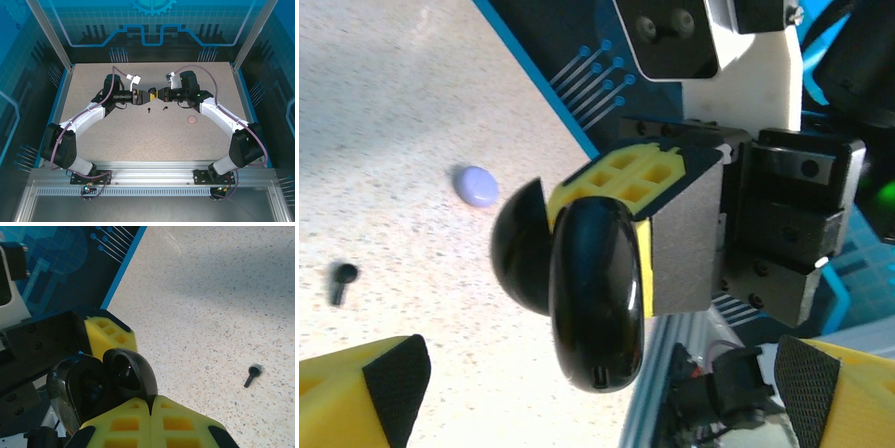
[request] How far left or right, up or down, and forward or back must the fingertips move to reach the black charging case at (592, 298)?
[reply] Shift 0.2 centimeters to the left, 2.8 centimeters up and 1.2 centimeters back.
